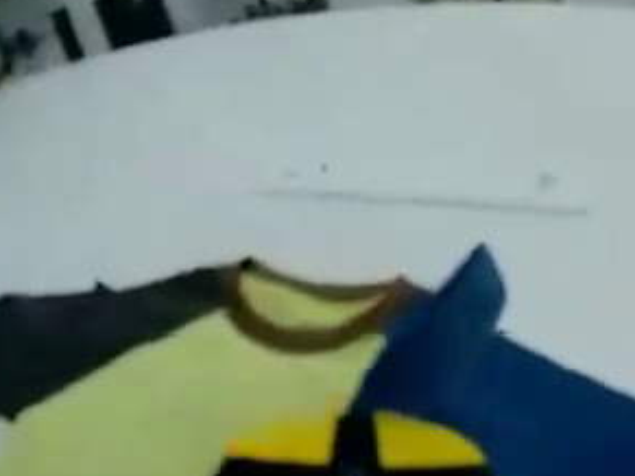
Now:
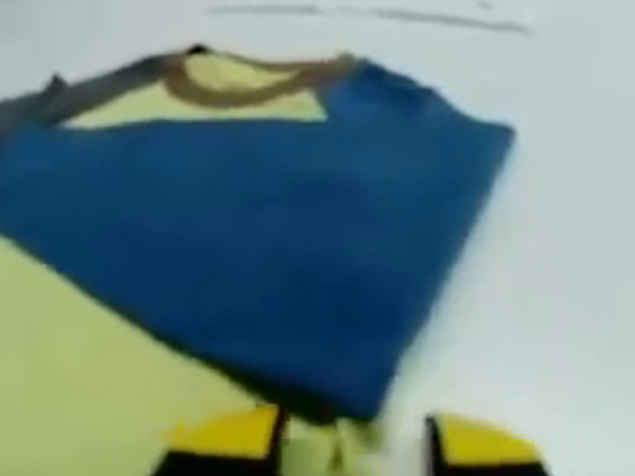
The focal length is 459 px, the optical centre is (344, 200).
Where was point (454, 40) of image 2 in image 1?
[516, 236]
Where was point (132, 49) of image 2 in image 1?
[178, 242]
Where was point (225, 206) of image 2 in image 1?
out of view
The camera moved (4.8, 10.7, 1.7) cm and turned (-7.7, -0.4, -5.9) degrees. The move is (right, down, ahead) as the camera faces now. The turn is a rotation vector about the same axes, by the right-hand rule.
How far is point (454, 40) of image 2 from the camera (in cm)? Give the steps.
Match in image 1: (516, 236)
Lens distortion: too large to triangulate
Depth: about 29.6 cm
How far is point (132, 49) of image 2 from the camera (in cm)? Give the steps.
Match in image 1: (178, 242)
Lens distortion: too large to triangulate
Depth: about 36.4 cm
